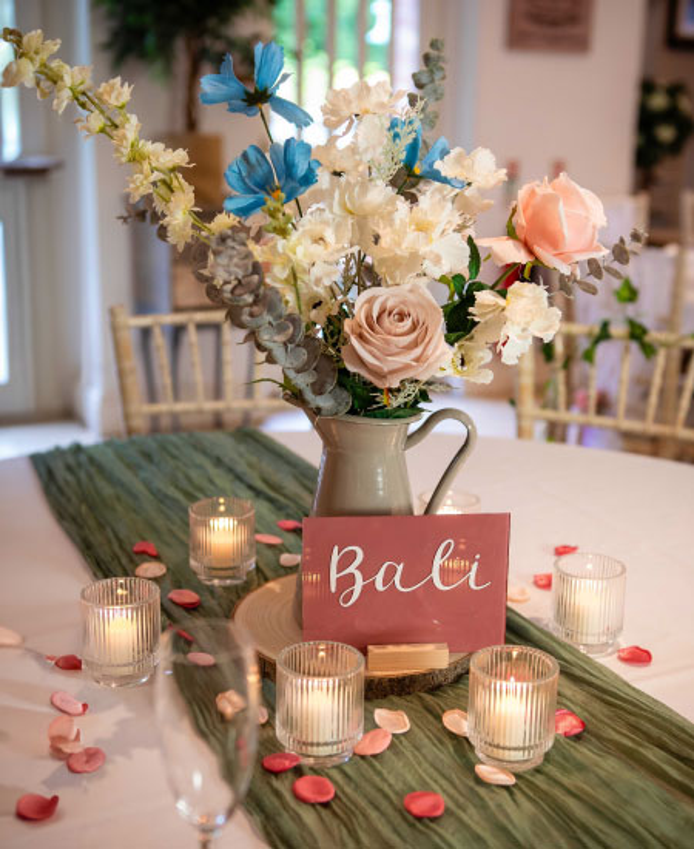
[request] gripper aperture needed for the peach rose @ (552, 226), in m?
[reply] From the image, the width of the peach rose @ (552, 226) is estimated at 0.10 metres.
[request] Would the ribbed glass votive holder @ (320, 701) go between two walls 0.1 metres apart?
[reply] yes
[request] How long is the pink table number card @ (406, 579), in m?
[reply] Measured end to end, the pink table number card @ (406, 579) is approximately 0.17 metres.
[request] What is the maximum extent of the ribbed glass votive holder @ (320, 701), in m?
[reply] Measured along its longest side, the ribbed glass votive holder @ (320, 701) is about 0.10 metres.
